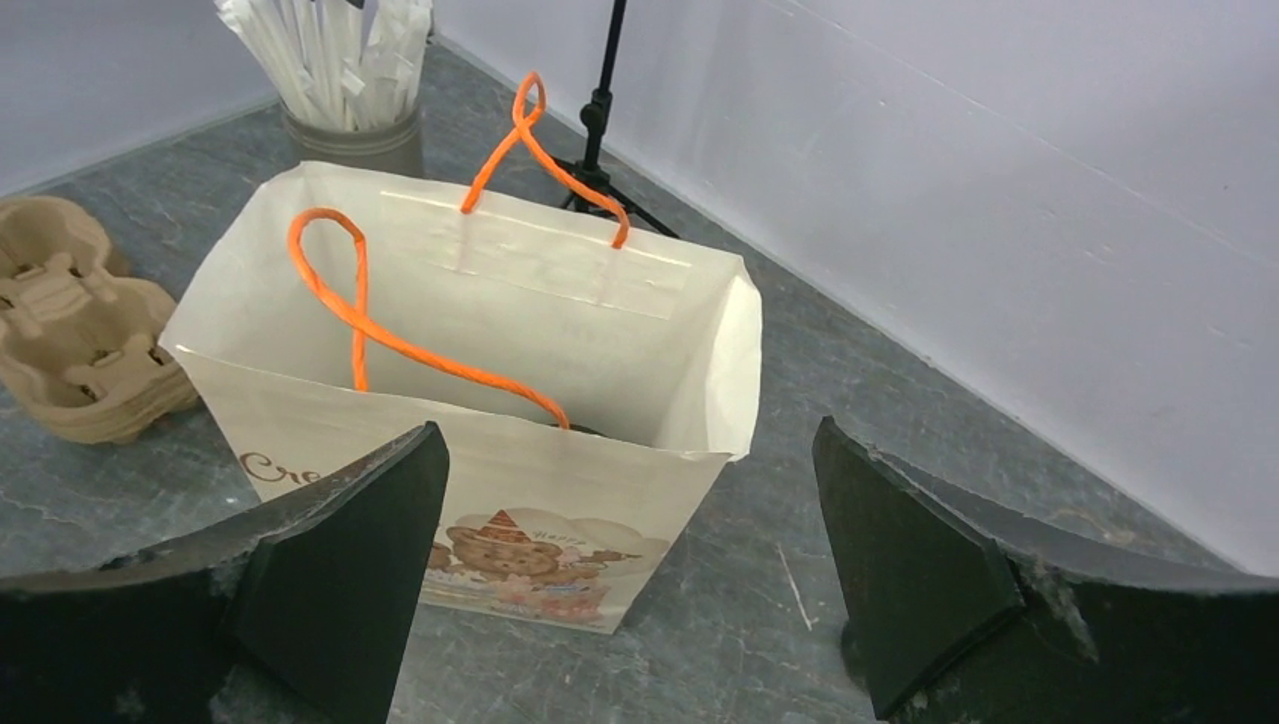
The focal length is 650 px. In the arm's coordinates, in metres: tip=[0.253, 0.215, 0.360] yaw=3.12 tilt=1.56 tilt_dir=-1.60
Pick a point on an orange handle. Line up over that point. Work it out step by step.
Orange handle: at (365, 328)
Where the gripper would land: (526, 721)
Gap right in the picture ≈ -0.073 m
Gap up in the picture ≈ 0.046 m
Picture right, in the arm's axes = (cos(yaw), sin(yaw)) = (cos(3.12), sin(3.12)) = (-1.000, 0.022)
Picture up, in the arm's axes = (-sin(yaw), cos(yaw)) = (-0.022, -1.000)
Move = gap right × picture right + gap up × picture up = -0.073 × (-1.000, 0.022) + 0.046 × (-0.022, -1.000) = (0.072, -0.048) m
New position = tip + move = (0.253, 0.215) + (0.072, -0.048) = (0.325, 0.167) m
Distance to move = √(0.072² + (-0.048)²) = 0.087 m
Lined up before the move (within 0.02 m)? 0.087 ≥ 0.02, so no
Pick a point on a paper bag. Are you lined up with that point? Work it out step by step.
Paper bag: at (570, 305)
Where the gripper would land: (526, 721)
Gap right in the picture ≈ -0.008 m (measured in the arm's xy plane; from this camera angle, the point appears right of the landing spot)
Gap up in the picture ≈ 0.164 m
Picture right, in the arm's axes = (cos(yaw), sin(yaw)) = (cos(3.12), sin(3.12)) = (-1.000, 0.022)
Picture up, in the arm's axes = (-sin(yaw), cos(yaw)) = (-0.022, -1.000)
Move = gap right × picture right + gap up × picture up = -0.008 × (-1.000, 0.022) + 0.164 × (-0.022, -1.000) = (0.004, -0.164) m
New position = tip + move = (0.253, 0.215) + (0.004, -0.164) = (0.257, 0.051) m
Distance to move = √(0.004² + (-0.164)²) = 0.164 m
Lined up (within 0.02 m)? 0.164 ≥ 0.02, so no
